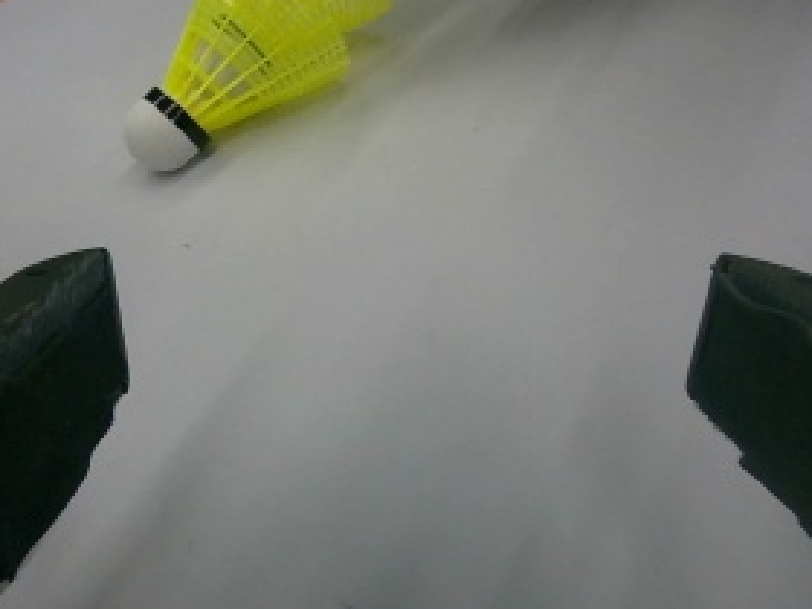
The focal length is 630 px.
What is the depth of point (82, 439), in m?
0.082
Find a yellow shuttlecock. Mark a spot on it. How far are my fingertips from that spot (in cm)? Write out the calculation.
Where the fingertips would meet: pixel (419, 340), depth ≈ 11.2 cm
Yellow shuttlecock: pixel (262, 50), depth ≈ 22.6 cm
Forward = object depth − fingertip depth = 22.6 − 11.2 = 11.4 cm
Right of the fingertips ≈ -4.6 cm
Down from the fingertips ≈ -9.8 cm
Straight-line distance = √(forward² + right² + down²) = √(11.4² + (-4.6)² + (-9.8)²) = 15.7 cm
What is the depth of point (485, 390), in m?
0.147
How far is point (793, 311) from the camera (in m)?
0.074
